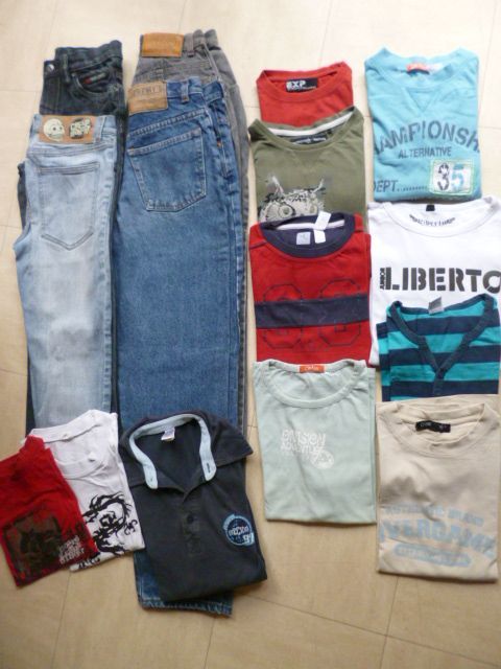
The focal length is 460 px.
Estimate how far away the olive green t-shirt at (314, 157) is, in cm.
86.8
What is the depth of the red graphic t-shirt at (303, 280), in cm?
85.2
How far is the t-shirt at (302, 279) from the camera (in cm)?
85.2
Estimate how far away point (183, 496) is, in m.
0.81
